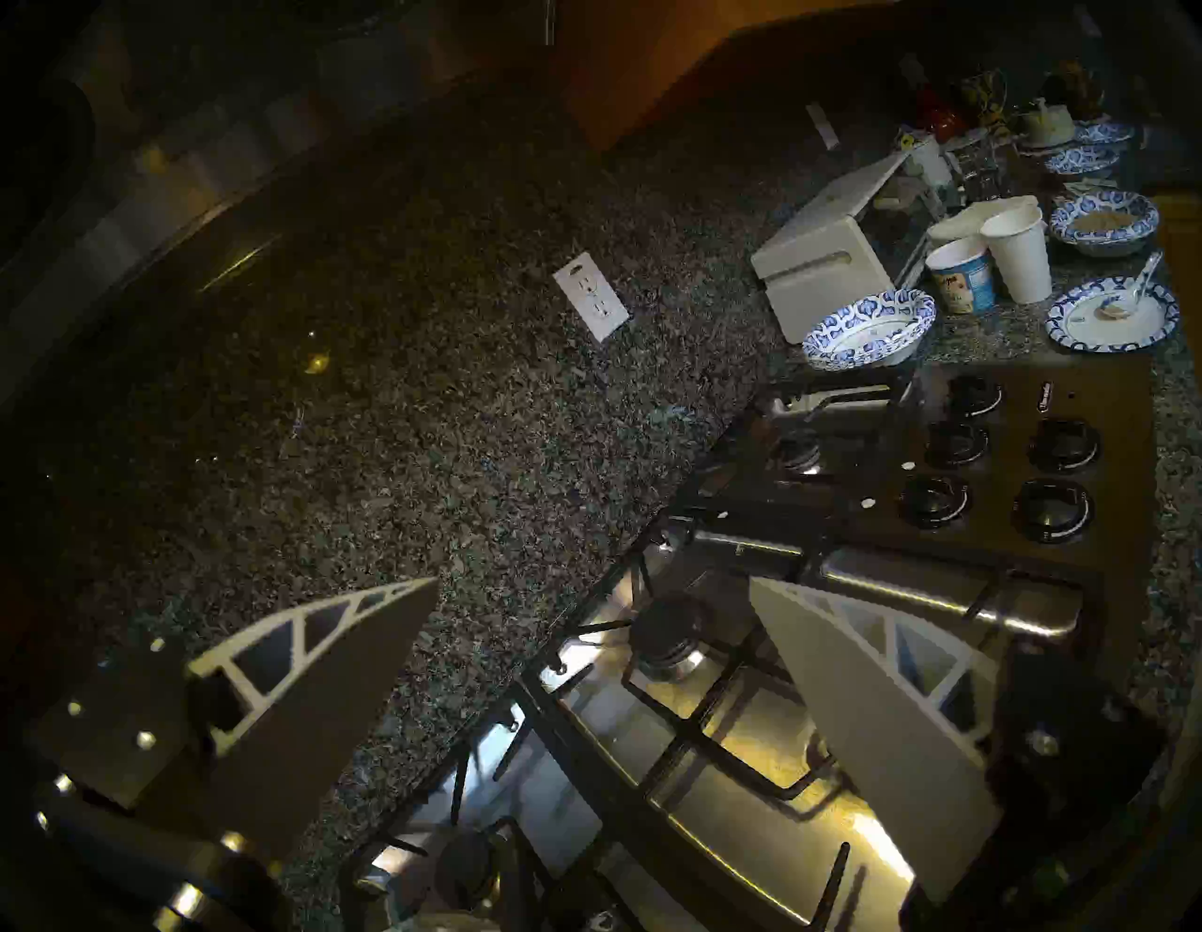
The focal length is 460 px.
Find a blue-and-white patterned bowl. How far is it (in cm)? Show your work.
Position in the image: (853, 331)
Opposite edges: (803, 340), (932, 322)
Size in the image = √((932 − 803)² + (340 − 322)²) = 130 px
Physical size ≈ 17.8 cm
Depth = focal length × physical size / size in the image = 460 × 17.8 / 130 = 63.0 cm
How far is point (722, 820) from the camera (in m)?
0.30
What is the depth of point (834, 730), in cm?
7.8
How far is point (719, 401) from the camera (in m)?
0.76
